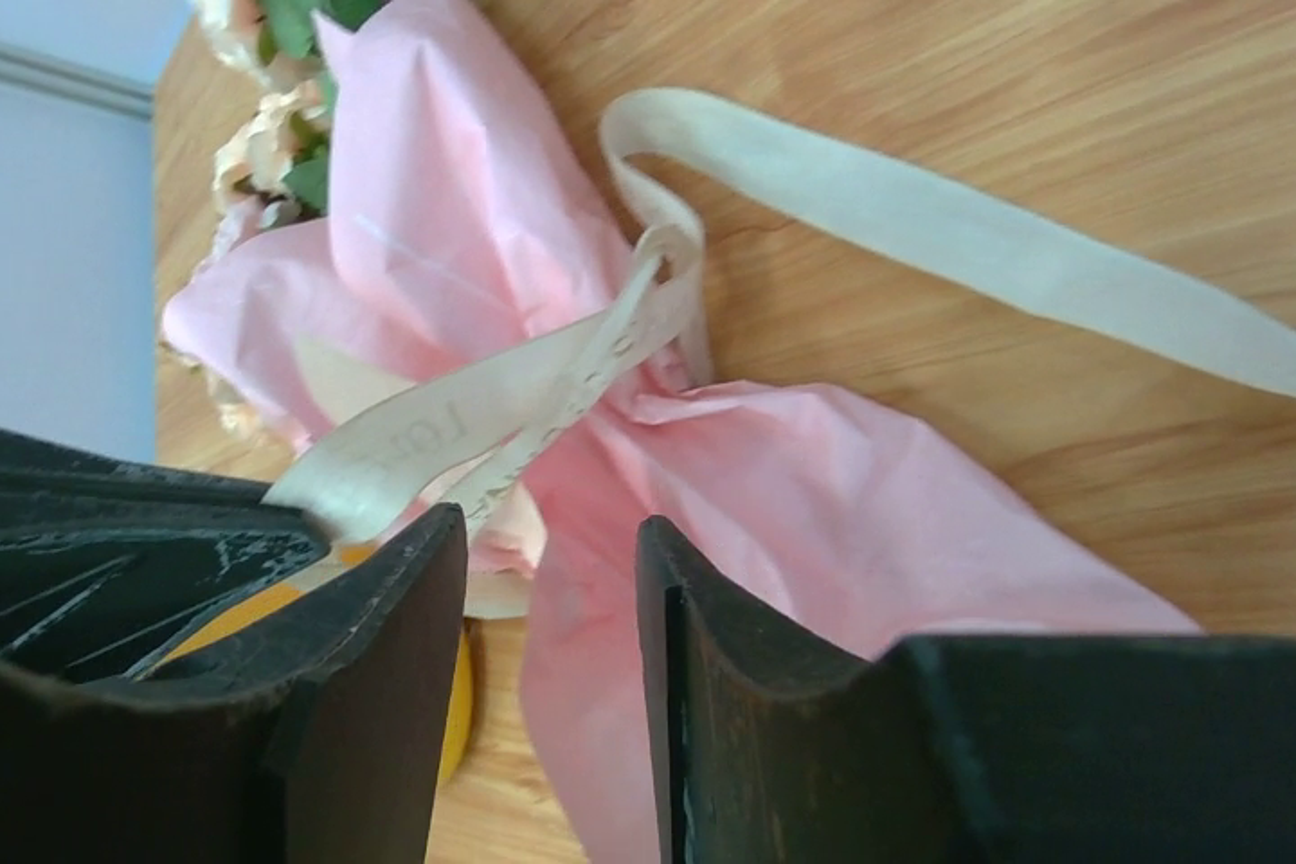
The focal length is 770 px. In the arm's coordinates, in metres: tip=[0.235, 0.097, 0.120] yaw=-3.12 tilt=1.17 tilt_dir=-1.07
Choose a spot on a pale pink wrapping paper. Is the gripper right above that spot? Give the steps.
Pale pink wrapping paper: pixel (837, 508)
Going straight down, the gripper lands at: (793, 510)
Offset right in the picture ≈ 0.011 m
Offset up in the picture ≈ 0.001 m
Picture right, in the arm's axes = (cos(yaw), sin(yaw)) = (cos(-3.12), sin(-3.12)) = (-1.000, -0.022)
Picture up, in the arm's axes = (-sin(yaw), cos(yaw)) = (0.022, -1.000)
Move = offset right × picture right + offset up × picture up = 0.011 × (-1.000, -0.022) + 0.001 × (0.022, -1.000) = (-0.011, -0.001) m
Goal = tip + move = (0.235, 0.097) + (-0.011, -0.001) = (0.224, 0.096) m
Length of the move = √((-0.011)² + (-0.001)²) = 0.011 m
Lined up (within 0.02 m)? 0.011 < 0.02, so yes
